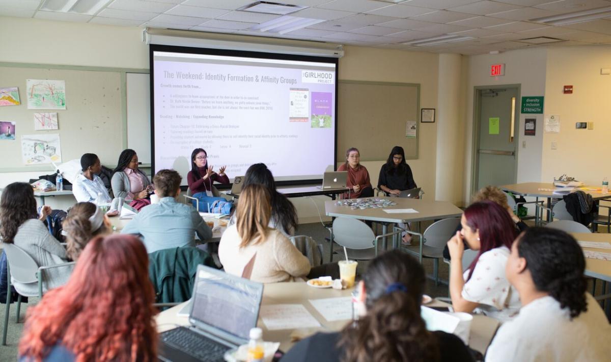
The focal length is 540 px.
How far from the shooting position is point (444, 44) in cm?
841

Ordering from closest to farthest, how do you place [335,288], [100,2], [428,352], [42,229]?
1. [428,352]
2. [335,288]
3. [42,229]
4. [100,2]

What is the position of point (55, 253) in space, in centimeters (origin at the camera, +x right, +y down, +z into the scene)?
(-164, 47, 353)

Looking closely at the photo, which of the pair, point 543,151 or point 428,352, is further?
point 543,151

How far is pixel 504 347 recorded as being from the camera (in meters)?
1.77

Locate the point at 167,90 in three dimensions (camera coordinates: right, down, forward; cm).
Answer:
(-181, -118, 702)

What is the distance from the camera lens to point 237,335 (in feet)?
6.58

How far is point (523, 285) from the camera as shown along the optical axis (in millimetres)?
1870

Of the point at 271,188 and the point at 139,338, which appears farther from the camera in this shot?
the point at 271,188

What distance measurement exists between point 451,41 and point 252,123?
10.7ft

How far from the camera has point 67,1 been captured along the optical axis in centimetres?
555

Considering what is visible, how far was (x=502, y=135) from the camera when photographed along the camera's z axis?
9.52 meters

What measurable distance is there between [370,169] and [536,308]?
287 inches

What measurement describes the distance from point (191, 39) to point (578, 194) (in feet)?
16.7

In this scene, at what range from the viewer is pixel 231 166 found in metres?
7.63

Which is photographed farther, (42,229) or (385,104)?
(385,104)

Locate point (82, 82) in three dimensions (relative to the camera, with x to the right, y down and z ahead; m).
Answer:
(-2.73, -1.20, 6.55)

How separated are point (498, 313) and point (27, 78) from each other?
5865 millimetres

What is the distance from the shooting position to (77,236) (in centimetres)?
308

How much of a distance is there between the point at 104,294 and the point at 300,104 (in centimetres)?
691

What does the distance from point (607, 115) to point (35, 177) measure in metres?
8.57

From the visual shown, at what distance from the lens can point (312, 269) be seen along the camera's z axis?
3125 millimetres

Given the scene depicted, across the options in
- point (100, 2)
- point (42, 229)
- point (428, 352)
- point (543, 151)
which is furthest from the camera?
point (543, 151)
